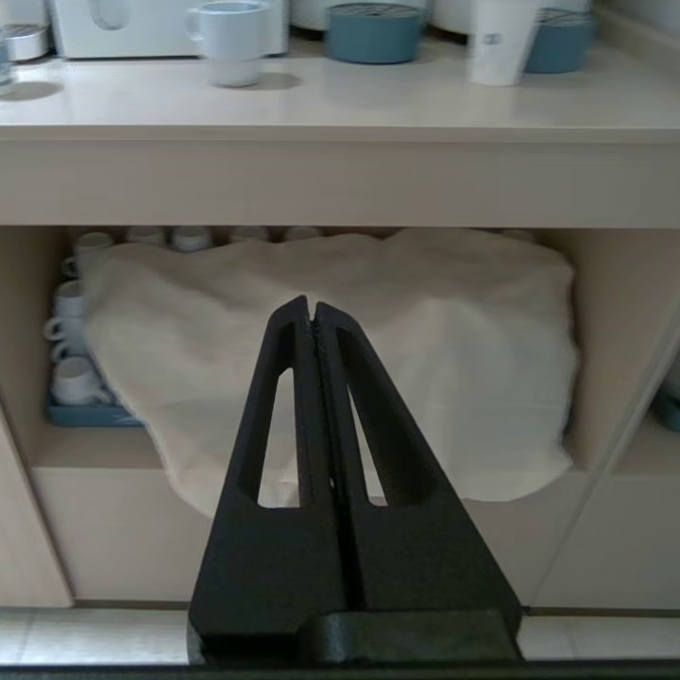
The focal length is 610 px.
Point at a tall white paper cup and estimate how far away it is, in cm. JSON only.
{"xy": [499, 41], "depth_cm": 64.1}
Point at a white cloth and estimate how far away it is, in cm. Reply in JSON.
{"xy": [452, 294], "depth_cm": 83.8}
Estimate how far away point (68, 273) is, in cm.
98.9
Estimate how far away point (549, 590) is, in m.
1.061
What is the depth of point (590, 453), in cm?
86.4
